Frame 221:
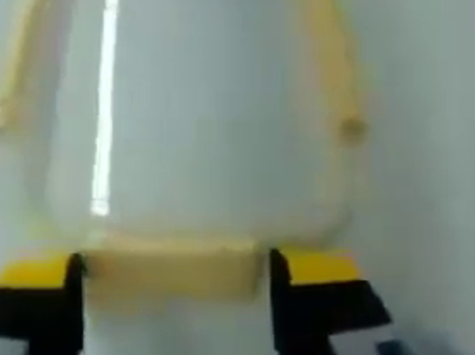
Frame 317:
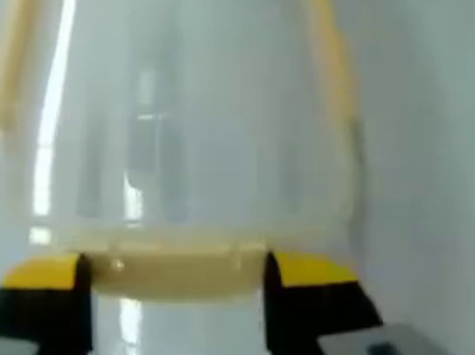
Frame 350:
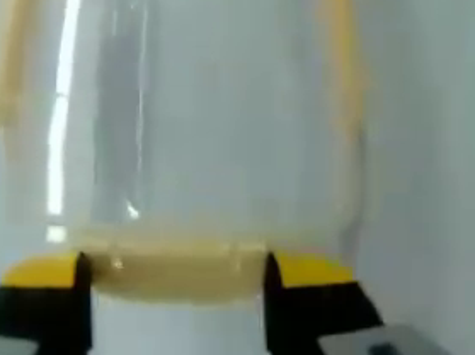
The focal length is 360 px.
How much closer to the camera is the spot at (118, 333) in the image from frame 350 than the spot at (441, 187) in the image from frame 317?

3.3 cm

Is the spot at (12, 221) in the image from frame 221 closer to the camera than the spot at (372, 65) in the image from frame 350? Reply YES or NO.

YES

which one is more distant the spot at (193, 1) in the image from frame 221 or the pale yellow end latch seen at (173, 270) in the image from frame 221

The spot at (193, 1) in the image from frame 221

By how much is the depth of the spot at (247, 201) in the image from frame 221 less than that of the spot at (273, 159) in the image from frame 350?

6.5 cm

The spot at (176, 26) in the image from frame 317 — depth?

Approx. 20.1 cm

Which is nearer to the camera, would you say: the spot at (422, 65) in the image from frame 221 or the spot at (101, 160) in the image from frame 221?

The spot at (101, 160) in the image from frame 221

